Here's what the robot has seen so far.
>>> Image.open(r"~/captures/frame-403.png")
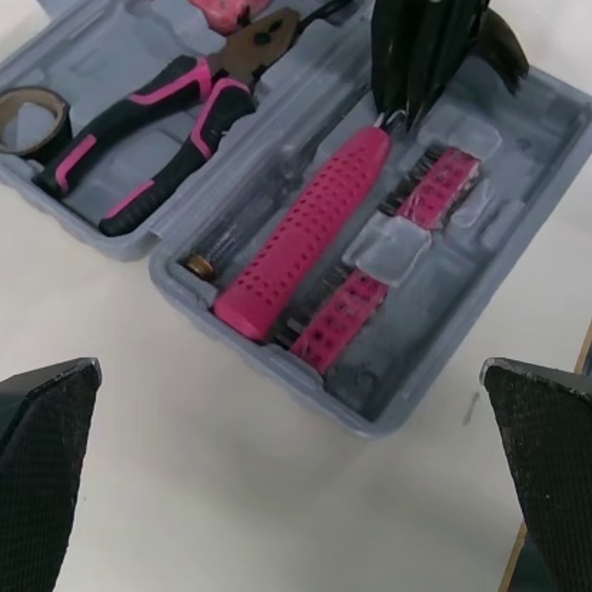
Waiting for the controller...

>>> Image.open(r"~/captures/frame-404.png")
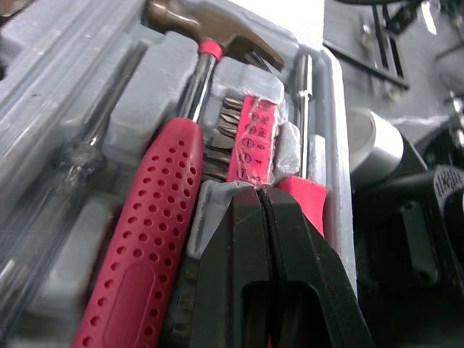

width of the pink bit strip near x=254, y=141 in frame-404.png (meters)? 0.017
